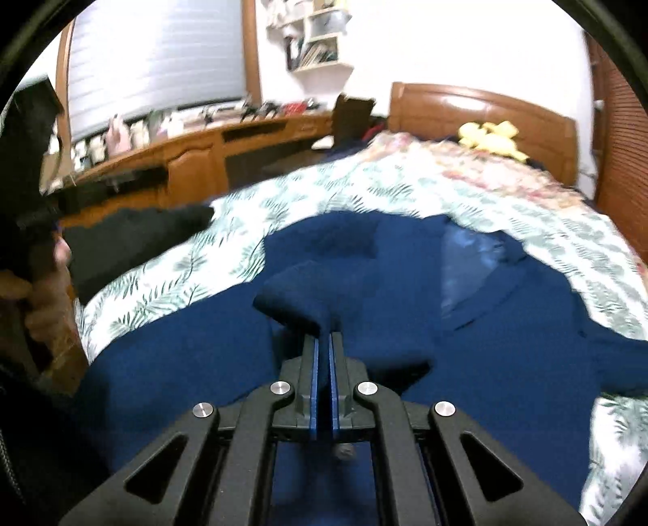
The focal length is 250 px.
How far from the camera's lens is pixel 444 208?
1.996 feet

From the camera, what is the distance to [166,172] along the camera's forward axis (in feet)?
3.035

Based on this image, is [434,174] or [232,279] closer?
[232,279]

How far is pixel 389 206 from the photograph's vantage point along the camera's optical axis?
2.022 ft

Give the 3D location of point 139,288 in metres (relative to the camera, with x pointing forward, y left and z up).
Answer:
(0.351, 0.322, -0.023)

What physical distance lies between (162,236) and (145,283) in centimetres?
14.7

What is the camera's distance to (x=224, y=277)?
387 millimetres

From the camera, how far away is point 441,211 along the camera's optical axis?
59.4 cm

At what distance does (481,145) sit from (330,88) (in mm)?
1368

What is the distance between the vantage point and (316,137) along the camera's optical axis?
1722 millimetres

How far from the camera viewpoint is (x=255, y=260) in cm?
42.7

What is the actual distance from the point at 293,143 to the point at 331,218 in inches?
59.35

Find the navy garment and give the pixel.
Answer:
(295, 299)

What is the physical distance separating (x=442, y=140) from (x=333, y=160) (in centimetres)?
82.5

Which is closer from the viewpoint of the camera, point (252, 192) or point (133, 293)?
point (133, 293)

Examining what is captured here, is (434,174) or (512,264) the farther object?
(434,174)

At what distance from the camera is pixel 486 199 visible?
0.700 meters

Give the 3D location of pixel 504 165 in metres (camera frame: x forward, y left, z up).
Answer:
(1.055, -1.011, 0.622)
